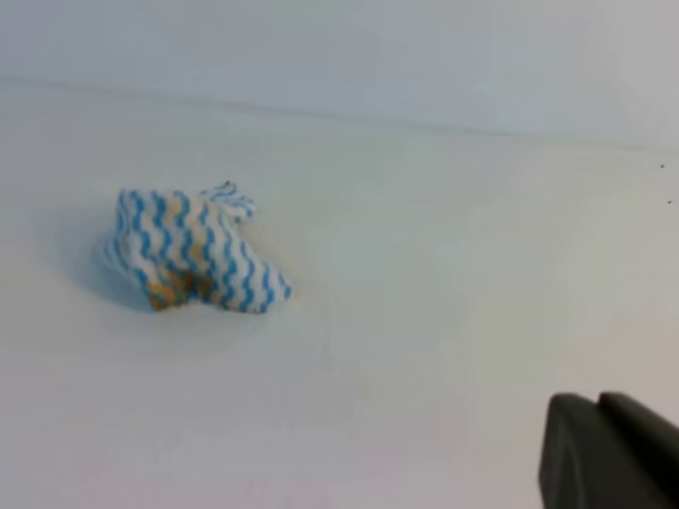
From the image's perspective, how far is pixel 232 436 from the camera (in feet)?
1.265

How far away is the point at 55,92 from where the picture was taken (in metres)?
0.633

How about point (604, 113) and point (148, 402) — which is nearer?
point (148, 402)

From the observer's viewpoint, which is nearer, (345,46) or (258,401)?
(258,401)

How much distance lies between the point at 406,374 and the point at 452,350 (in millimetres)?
39

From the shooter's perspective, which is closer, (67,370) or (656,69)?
(67,370)

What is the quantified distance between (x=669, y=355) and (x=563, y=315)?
74 mm

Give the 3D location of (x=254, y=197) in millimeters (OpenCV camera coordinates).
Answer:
(-62, -64, 543)

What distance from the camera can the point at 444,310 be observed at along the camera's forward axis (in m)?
0.467

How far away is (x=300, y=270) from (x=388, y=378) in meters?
0.112

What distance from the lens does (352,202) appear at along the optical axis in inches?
21.49

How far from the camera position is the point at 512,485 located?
14.82 inches

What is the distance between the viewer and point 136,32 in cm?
62.4

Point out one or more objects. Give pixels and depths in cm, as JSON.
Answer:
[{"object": "rag", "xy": [192, 256], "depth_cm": 42.8}]

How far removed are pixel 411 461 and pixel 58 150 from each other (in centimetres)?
40.6

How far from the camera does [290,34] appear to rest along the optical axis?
0.603 metres

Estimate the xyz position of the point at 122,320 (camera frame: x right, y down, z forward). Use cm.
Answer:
(-14.0, 3.2, 44.1)

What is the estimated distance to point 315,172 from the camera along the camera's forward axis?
1.878 ft
